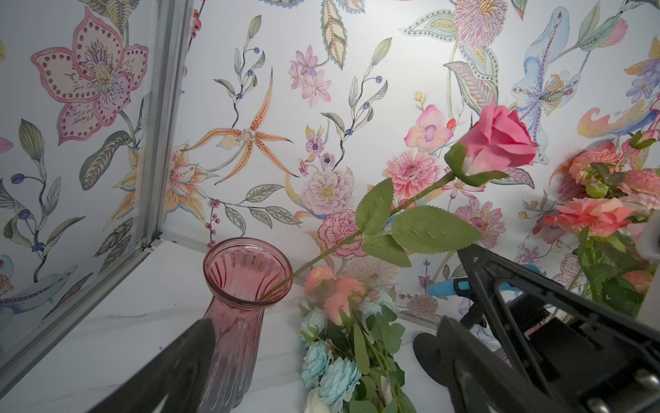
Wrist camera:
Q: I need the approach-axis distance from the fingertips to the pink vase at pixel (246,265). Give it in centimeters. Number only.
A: 15.5
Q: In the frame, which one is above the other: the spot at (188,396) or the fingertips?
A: the fingertips
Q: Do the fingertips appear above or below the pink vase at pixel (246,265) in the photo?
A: below
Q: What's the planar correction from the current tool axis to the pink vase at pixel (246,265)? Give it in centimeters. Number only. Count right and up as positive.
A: -9.8, -10.4
